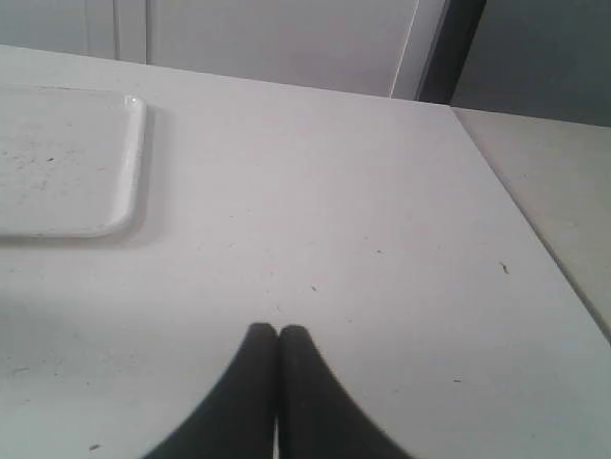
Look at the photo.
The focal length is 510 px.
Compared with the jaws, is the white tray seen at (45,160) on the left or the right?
left
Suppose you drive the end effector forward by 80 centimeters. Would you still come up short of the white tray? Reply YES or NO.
NO
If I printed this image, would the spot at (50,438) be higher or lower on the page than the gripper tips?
lower
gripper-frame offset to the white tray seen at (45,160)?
left by 20.9 centimeters, down by 3.6 centimeters, forward by 36.7 centimeters
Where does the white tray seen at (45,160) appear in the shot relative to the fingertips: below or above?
above
